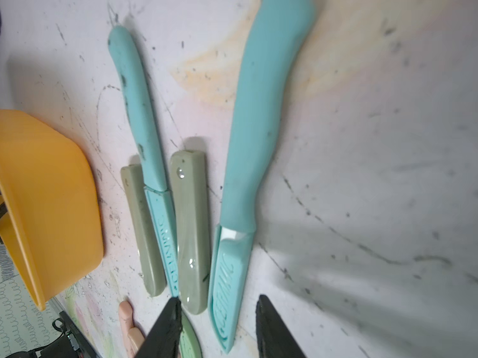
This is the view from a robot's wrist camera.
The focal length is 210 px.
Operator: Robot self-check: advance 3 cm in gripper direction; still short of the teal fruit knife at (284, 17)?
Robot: No
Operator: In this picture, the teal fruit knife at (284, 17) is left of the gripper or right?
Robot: Hmm, right.
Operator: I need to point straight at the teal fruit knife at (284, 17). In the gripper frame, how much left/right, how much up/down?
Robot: Move 2.0 cm right and 10.1 cm up.
